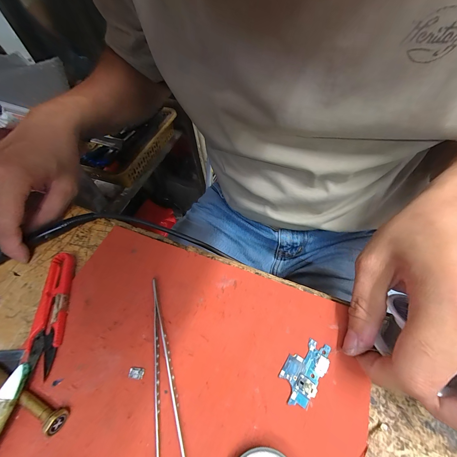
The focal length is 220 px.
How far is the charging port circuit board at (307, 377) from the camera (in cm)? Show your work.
Edges: (317, 342), (287, 404)
Actual size ≈ 4.8 cm
Size in the image = √((317 - 287)² + (404 - 342)²) = 69 px
Distance = focal length · actual size / size in the image = 220 · 4.8 / 69 = 15.3 cm
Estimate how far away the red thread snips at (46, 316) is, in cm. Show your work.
Edges: (70, 253), (30, 379)
Actual size ≈ 11.3 cm
Size in the image = √((70 - 30)² + (379 - 253)²) = 132 px
Distance = focal length · actual size / size in the image = 220 · 11.3 / 132 = 18.8 cm
